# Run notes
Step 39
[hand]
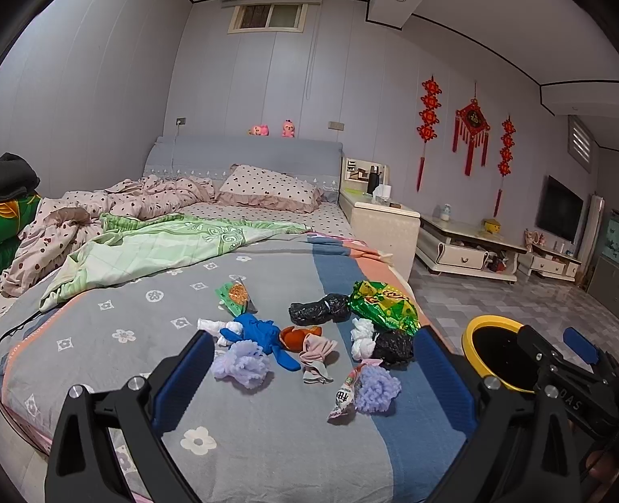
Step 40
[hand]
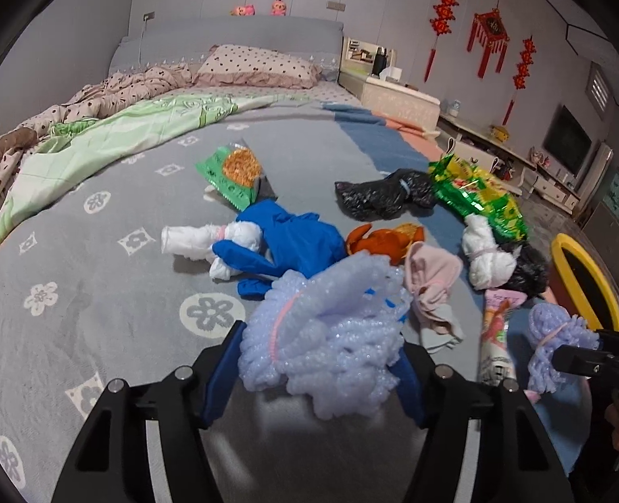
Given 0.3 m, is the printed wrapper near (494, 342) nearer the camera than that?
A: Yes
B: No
A
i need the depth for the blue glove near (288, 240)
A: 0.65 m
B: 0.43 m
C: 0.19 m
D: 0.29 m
C
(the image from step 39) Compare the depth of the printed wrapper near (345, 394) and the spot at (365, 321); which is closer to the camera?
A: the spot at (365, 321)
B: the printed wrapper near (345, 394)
B
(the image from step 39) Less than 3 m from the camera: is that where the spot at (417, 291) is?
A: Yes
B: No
A
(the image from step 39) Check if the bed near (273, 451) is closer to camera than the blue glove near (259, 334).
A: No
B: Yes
B
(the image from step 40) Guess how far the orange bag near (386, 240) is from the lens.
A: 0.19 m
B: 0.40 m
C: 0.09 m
A
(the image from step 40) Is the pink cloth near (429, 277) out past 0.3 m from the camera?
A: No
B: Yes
A
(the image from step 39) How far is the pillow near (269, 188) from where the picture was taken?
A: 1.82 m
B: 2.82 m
A
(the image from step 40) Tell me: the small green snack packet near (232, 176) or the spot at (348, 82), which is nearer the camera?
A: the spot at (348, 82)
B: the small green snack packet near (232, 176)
B
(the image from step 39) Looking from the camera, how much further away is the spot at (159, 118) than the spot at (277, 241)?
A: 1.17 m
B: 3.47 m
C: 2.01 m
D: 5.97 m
A
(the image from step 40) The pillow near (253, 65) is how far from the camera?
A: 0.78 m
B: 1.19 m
B
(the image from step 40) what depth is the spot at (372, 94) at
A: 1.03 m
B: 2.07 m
A
